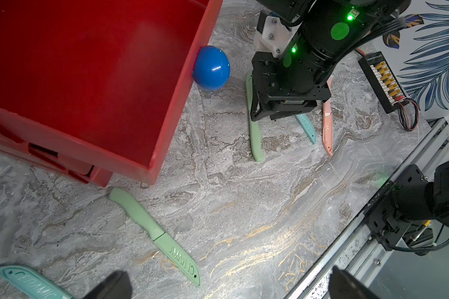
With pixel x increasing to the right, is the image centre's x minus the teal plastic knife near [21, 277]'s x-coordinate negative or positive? positive
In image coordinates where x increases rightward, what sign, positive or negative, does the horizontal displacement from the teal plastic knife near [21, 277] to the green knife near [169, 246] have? positive
